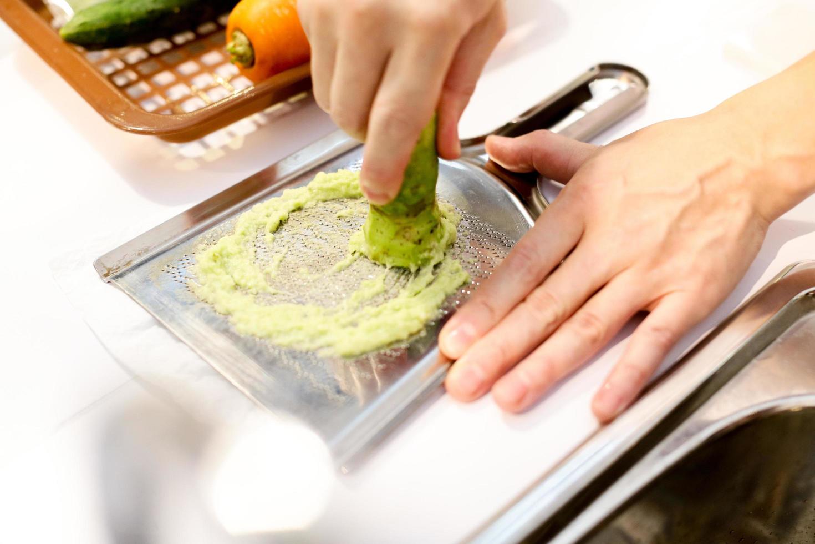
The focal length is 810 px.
width of the green wasabi root ... 3 cm.
length (the green paste near [310, 320]) ... 11 cm.
Distance (the green paste near [310, 320], the green wasabi root near [409, 213]) ... 6 cm.
